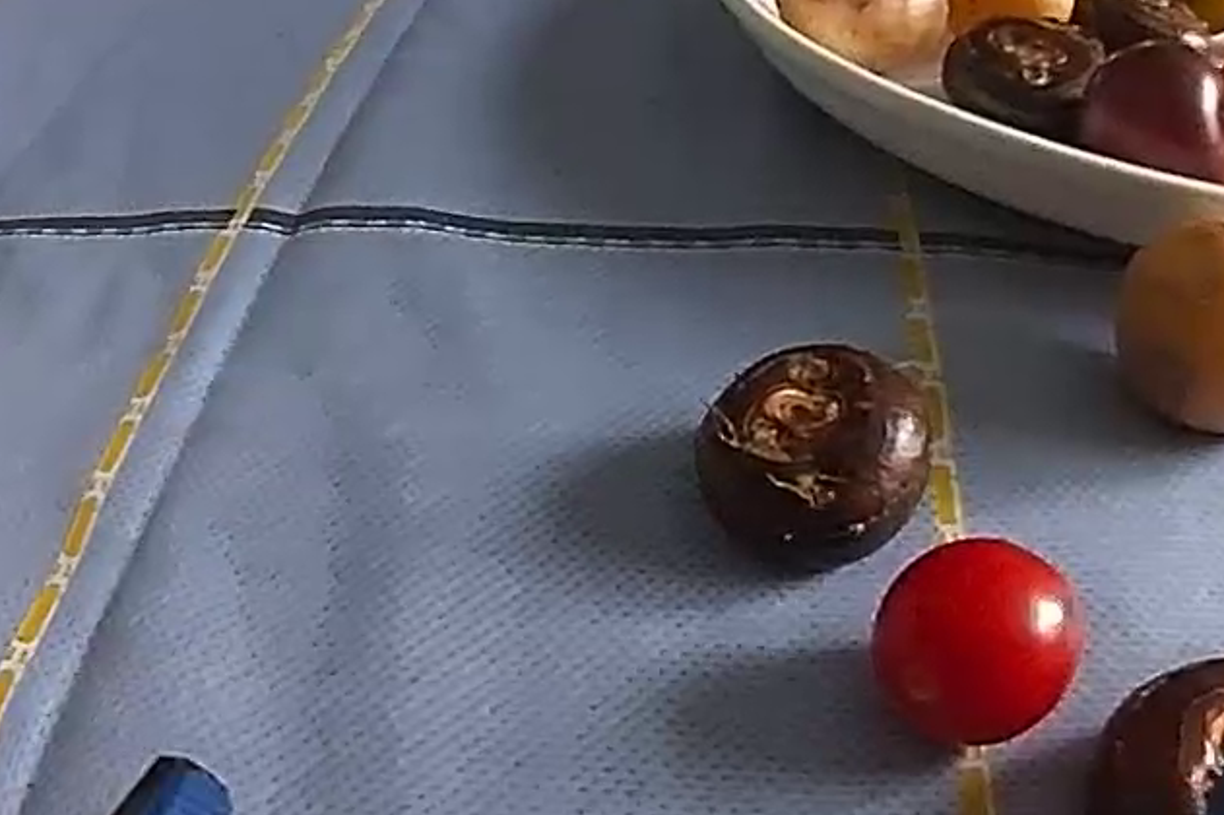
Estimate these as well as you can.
### Along the camera's left-right direction, which way would the red fruit at pixel 976,629 have to move to get closer to the tan round fruit at pixel 1223,323: left or right?
right

### Suppose a coordinate system puts the tan round fruit at pixel 1223,323 at a lower x than the red fruit at pixel 976,629. Toward which image side, right or left, does x increase?
left

